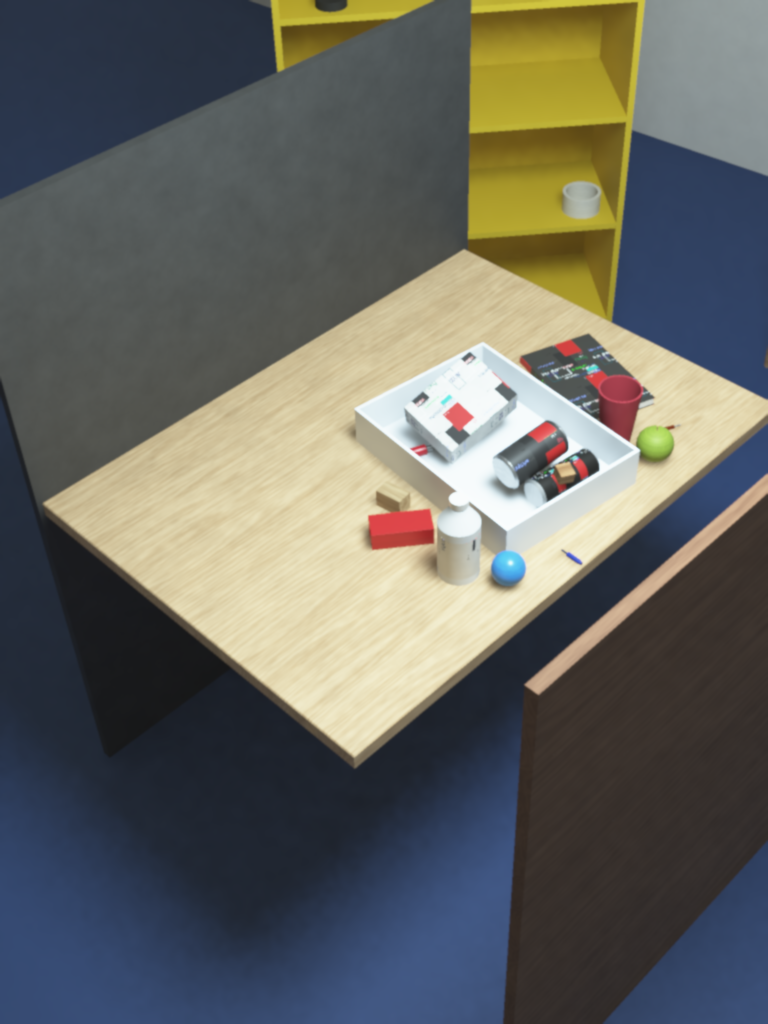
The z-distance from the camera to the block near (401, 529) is 2.2 m.
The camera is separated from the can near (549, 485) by 2.2 m.
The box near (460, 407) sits 2.3 m from the camera.
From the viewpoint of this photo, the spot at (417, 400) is 2.4 m away.
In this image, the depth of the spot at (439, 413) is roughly 2.3 m.
